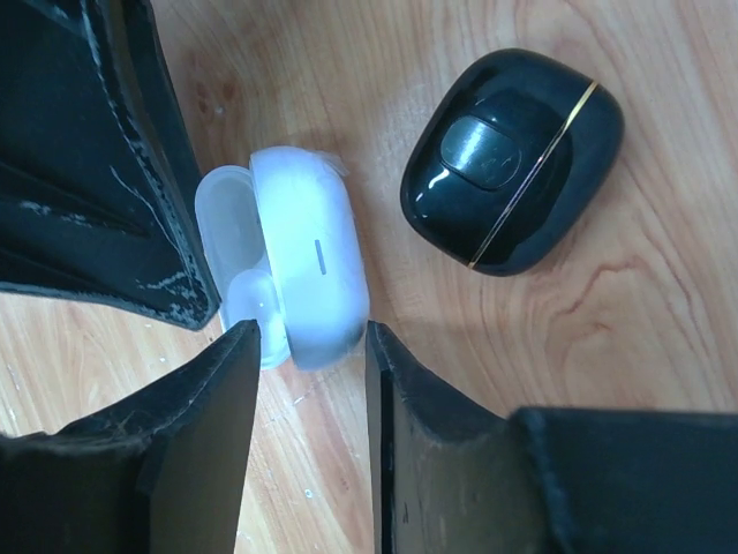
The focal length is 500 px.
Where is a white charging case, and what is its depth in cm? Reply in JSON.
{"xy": [275, 218], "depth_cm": 13.9}
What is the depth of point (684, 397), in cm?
13.2
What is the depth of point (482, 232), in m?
0.123
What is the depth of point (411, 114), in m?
0.146
